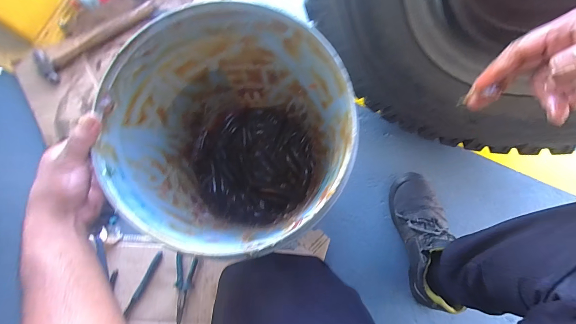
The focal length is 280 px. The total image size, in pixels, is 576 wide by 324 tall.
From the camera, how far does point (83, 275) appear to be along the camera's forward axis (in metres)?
0.268

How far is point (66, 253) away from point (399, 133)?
67.6cm

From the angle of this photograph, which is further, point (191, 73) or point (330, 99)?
point (191, 73)

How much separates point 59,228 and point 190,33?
0.934ft

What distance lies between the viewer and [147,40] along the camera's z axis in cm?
35.1

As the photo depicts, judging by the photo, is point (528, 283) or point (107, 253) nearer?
point (528, 283)

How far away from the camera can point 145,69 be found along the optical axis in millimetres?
373

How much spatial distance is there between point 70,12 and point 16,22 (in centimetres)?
13.6

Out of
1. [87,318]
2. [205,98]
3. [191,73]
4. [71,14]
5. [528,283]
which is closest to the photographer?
[87,318]

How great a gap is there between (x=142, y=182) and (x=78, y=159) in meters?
0.087

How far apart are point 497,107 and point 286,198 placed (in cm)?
43.7

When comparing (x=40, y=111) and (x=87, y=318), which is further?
(x=40, y=111)

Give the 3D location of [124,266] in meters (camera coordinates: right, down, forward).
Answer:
(-0.388, 0.248, 0.649)

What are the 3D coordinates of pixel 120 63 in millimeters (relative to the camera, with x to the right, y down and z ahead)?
(-208, -122, 339)

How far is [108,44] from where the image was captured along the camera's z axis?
2.599 feet

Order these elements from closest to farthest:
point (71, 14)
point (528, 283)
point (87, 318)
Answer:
point (87, 318)
point (528, 283)
point (71, 14)

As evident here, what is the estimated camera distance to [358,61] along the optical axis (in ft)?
1.699

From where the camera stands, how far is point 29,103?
79.2cm

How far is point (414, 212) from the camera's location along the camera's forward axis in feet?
1.937

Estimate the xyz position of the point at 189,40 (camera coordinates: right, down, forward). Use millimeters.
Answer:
(-142, -175, 394)

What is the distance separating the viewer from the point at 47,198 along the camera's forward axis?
285mm

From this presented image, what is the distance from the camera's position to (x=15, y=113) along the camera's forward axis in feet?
2.449

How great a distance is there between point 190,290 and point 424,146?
648mm
